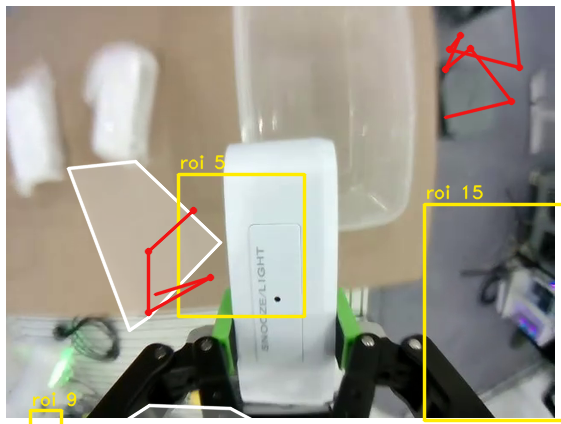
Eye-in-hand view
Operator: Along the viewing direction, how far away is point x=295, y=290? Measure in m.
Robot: About 0.120 m from the camera.
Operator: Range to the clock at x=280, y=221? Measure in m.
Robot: 0.115 m, roughly.
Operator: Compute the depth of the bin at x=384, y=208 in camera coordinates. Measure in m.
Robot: It's roughly 0.424 m from the lens.
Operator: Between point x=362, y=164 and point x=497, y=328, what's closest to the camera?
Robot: The nearer one is point x=362, y=164.
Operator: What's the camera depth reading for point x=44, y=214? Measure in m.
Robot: Close to 0.433 m.
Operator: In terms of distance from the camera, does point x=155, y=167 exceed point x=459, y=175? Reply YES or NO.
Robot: NO
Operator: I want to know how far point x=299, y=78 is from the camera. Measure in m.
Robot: Somewhere near 0.419 m.
